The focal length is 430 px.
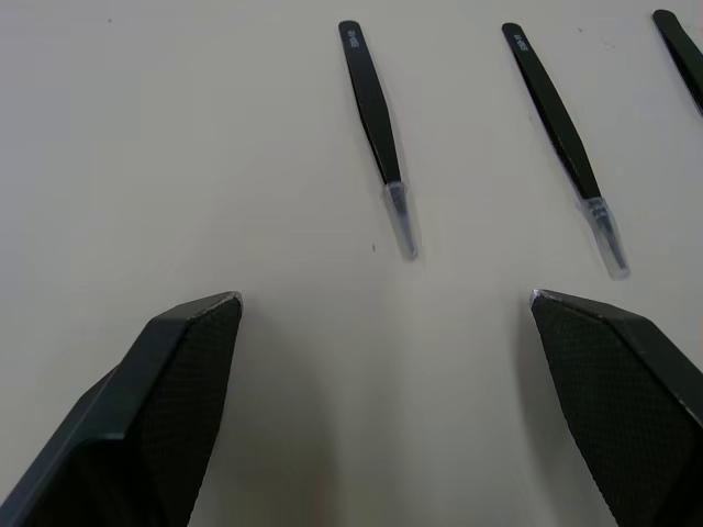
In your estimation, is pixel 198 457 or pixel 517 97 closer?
pixel 198 457

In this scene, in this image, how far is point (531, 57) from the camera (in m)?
0.155

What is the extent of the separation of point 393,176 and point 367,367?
0.180ft

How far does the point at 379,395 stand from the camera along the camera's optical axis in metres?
0.091

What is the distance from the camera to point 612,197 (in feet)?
0.409

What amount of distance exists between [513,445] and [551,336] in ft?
0.084

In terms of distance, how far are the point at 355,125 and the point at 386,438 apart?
90 mm

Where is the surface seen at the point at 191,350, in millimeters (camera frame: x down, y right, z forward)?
(15, -26, 71)

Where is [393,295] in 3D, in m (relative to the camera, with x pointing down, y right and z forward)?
(0.008, 0.011, 0.106)

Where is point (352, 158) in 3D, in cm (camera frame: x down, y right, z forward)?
(-3.0, 0.0, 12.6)

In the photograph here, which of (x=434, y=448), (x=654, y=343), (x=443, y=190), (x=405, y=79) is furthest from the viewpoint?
(x=405, y=79)

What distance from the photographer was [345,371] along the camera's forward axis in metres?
0.096

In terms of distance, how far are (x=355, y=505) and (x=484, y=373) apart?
40mm

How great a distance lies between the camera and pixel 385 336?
10.0cm

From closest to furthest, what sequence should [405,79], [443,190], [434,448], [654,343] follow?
[654,343]
[434,448]
[443,190]
[405,79]

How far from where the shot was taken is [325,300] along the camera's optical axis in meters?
0.105

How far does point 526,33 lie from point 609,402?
0.155m

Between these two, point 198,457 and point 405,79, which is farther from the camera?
point 405,79

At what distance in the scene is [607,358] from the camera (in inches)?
2.81

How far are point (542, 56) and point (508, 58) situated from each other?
1.5cm

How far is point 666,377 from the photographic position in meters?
0.061

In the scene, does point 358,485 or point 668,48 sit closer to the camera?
point 358,485

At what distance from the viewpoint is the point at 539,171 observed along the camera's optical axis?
0.424ft
